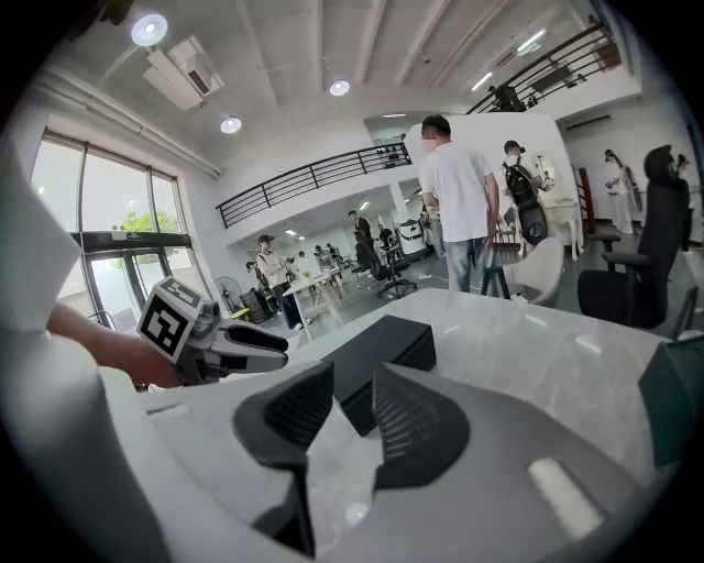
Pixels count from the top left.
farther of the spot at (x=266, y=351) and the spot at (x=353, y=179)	the spot at (x=353, y=179)
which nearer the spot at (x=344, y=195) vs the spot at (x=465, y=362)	the spot at (x=465, y=362)
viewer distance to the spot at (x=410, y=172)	4.55 metres
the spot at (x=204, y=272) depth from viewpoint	3.25 metres
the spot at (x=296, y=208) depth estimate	4.34 metres
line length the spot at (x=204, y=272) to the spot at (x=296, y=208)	2.96 metres
